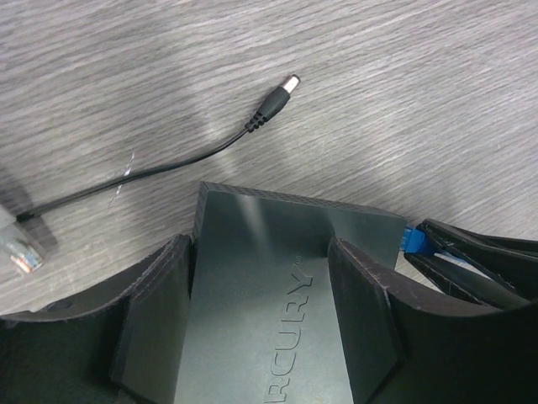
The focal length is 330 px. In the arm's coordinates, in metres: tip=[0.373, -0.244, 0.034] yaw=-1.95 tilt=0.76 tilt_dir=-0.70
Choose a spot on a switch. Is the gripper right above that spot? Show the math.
Switch: pixel (269, 219)
Going straight down, the gripper lands at: (262, 244)
Offset right in the picture ≈ 0.000 m
Offset up in the picture ≈ 0.014 m
Picture right, in the arm's axes = (cos(yaw), sin(yaw)) = (cos(-1.95), sin(-1.95)) = (-0.370, -0.929)
Picture up, in the arm's axes = (-sin(yaw), cos(yaw)) = (0.929, -0.370)
Move = offset right * picture right + offset up * picture up = 0.000 * (-0.370, -0.929) + 0.014 * (0.929, -0.370) = (0.013, -0.005) m
Target = tip + move = (0.373, -0.244) + (0.013, -0.005) = (0.386, -0.249) m
Distance to move = sqrt(0.013^2 + (-0.005)^2) = 0.014 m
Lined up (within 0.02 m)? 0.014 < 0.02, so yes
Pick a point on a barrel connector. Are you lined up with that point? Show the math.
Barrel connector: pixel (273, 101)
Going straight down, the gripper lands at: (262, 244)
Offset right in the picture ≈ 0.008 m
Offset up in the picture ≈ 0.064 m
Picture right, in the arm's axes = (cos(yaw), sin(yaw)) = (cos(-1.95), sin(-1.95)) = (-0.370, -0.929)
Picture up, in the arm's axes = (-sin(yaw), cos(yaw)) = (0.929, -0.370)
Move = offset right * picture right + offset up * picture up = 0.008 * (-0.370, -0.929) + 0.064 * (0.929, -0.370) = (0.056, -0.031) m
Target = tip + move = (0.373, -0.244) + (0.056, -0.031) = (0.429, -0.275) m
Distance to move = sqrt(0.056^2 + (-0.031)^2) = 0.064 m
Lined up (within 0.02 m)? 0.064 >= 0.02, so no
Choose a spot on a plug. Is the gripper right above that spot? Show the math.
Plug: pixel (412, 240)
Going straight down, the gripper lands at: (262, 244)
Offset right in the picture ≈ 0.084 m
Offset up in the picture ≈ -0.004 m
Picture right, in the arm's axes = (cos(yaw), sin(yaw)) = (cos(-1.95), sin(-1.95)) = (-0.370, -0.929)
Picture up, in the arm's axes = (-sin(yaw), cos(yaw)) = (0.929, -0.370)
Move = offset right * picture right + offset up * picture up = 0.084 * (-0.370, -0.929) + (-0.004) * (0.929, -0.370) = (-0.035, -0.077) m
Target = tip + move = (0.373, -0.244) + (-0.035, -0.077) = (0.338, -0.321) m
Distance to move = sqrt((-0.035)^2 + (-0.077)^2) = 0.085 m
Lined up (within 0.02 m)? 0.085 >= 0.02, so no
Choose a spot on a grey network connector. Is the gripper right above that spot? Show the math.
Grey network connector: pixel (18, 244)
Going straight down, the gripper lands at: (262, 244)
Offset right in the picture ≈ -0.099 m
Offset up in the picture ≈ 0.005 m
Picture right, in the arm's axes = (cos(yaw), sin(yaw)) = (cos(-1.95), sin(-1.95)) = (-0.370, -0.929)
Picture up, in the arm's axes = (-sin(yaw), cos(yaw)) = (0.929, -0.370)
Move = offset right * picture right + offset up * picture up = -0.099 * (-0.370, -0.929) + 0.005 * (0.929, -0.370) = (0.041, 0.090) m
Target = tip + move = (0.373, -0.244) + (0.041, 0.090) = (0.414, -0.154) m
Distance to move = sqrt(0.041^2 + 0.090^2) = 0.099 m
Lined up (within 0.02 m)? 0.099 >= 0.02, so no
